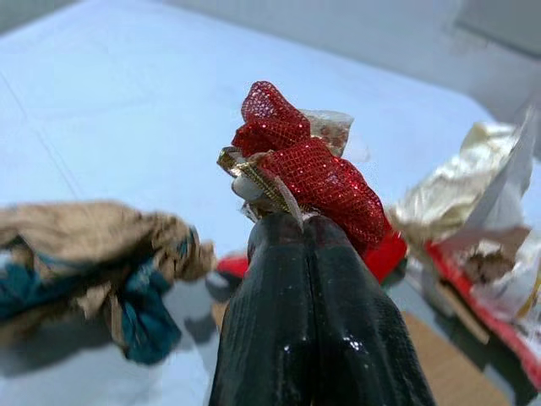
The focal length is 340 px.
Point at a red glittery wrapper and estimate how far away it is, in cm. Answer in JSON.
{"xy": [324, 182], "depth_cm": 10.6}
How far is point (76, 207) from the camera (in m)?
0.145
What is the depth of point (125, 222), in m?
0.148
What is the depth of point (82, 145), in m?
0.258
